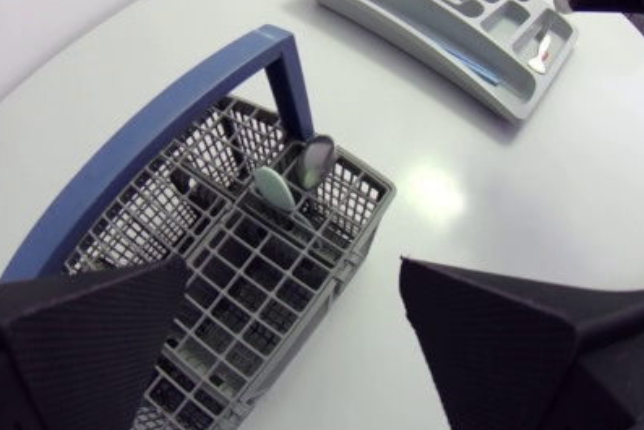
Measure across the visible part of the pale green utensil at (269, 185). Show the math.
Physical span ≈ 2.9 cm
Edge pixels: (254, 170), (292, 208)
Span in pixels = √((292 - 254)² + (208 - 170)²) = 54 px
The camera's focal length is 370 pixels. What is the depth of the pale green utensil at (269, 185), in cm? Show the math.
Depth = focal length × physical span / span in pixels = 370 × 2.9 / 54 = 19.9 cm
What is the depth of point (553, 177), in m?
0.331
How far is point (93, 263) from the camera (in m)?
0.202
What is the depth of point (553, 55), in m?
0.423
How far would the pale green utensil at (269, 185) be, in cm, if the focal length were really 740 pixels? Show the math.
Depth = focal length × physical span / span in pixels = 740 × 2.9 / 54 = 39.7 cm
